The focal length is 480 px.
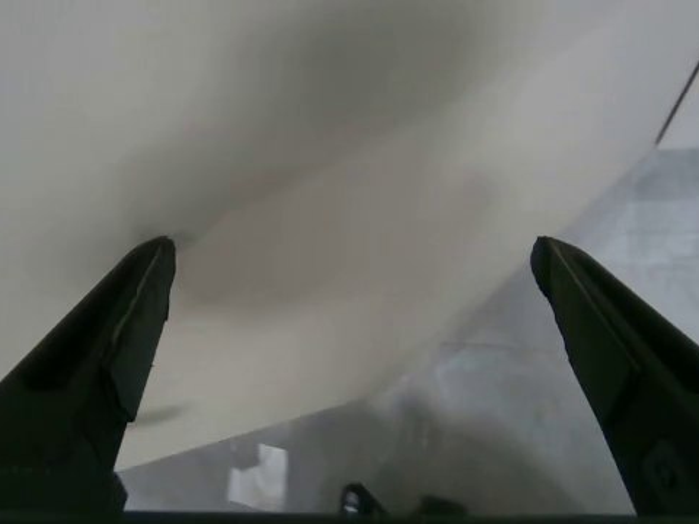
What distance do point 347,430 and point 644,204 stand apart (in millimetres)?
494

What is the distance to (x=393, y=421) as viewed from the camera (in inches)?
26.56

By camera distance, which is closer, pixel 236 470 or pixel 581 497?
pixel 581 497

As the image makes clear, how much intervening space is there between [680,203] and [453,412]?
0.38 meters

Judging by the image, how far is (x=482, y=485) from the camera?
0.61 metres

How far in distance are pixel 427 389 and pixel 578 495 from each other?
0.691 feet

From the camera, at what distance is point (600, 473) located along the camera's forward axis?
0.56 metres

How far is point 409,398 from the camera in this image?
0.67 meters

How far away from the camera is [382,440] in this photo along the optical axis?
2.219 feet

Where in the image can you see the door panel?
(293, 173)

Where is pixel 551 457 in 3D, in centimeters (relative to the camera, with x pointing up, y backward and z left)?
(-23.7, -58.8, -24.3)

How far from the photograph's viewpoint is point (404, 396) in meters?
0.68

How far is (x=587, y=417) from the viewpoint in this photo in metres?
0.58

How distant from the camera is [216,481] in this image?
31.22 inches

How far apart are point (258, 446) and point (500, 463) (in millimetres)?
372

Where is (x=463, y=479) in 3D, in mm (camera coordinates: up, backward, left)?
(-282, -623, -147)
